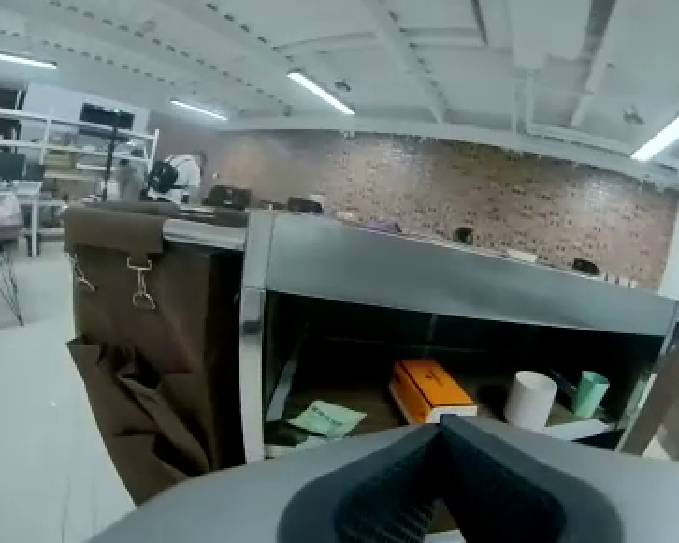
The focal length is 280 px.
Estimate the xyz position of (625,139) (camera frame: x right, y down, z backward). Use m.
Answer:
(3.270, -1.729, -2.080)

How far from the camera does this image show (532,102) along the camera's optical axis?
2.11 metres

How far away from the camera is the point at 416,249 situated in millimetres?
288

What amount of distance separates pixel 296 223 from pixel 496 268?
22.4 centimetres

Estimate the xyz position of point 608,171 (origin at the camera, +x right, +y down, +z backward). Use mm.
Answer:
(3257, -1375, -2387)

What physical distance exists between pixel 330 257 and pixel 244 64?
14.093ft

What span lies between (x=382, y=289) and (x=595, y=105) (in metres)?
3.42

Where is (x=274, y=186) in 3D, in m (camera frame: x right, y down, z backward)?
(-1.148, -1.436, -4.935)

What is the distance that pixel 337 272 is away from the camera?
29.7 centimetres

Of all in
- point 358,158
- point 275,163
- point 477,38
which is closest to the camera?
point 477,38

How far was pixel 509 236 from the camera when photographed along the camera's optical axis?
3136 mm

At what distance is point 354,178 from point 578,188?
10.352 feet

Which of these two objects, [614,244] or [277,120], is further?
[277,120]

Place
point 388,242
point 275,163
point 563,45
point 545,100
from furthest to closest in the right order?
1. point 275,163
2. point 545,100
3. point 563,45
4. point 388,242

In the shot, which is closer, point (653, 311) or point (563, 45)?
point (653, 311)

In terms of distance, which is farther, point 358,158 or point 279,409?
point 358,158

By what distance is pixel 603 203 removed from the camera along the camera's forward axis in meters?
2.46

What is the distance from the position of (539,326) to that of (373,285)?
2.518 feet

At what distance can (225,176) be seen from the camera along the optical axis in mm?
5463

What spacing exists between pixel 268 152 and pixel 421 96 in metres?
2.89

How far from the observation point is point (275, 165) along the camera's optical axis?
4910 mm

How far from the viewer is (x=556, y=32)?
1.09m

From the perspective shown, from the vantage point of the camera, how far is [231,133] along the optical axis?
542.9 cm
